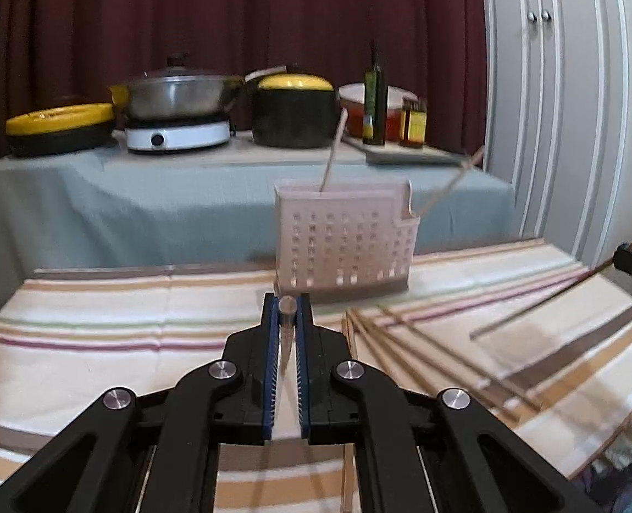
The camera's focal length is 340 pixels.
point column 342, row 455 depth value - 23.8 centimetres
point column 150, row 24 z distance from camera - 80.2 centimetres
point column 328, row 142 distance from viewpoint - 78.9 centimetres
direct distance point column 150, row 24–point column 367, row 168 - 84.4 centimetres
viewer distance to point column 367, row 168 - 71.4 centimetres
